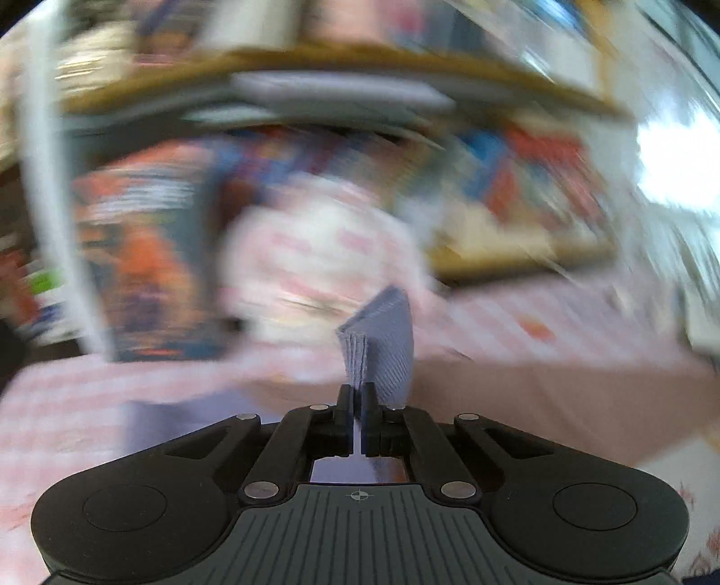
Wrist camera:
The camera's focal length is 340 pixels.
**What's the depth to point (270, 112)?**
Somewhere near 332 mm.

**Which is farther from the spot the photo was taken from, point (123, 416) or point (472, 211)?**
The farther one is point (472, 211).

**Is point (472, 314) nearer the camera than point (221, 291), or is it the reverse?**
Pretty sure it's point (221, 291).

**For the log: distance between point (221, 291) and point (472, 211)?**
Roughly 361 mm in a straight line.

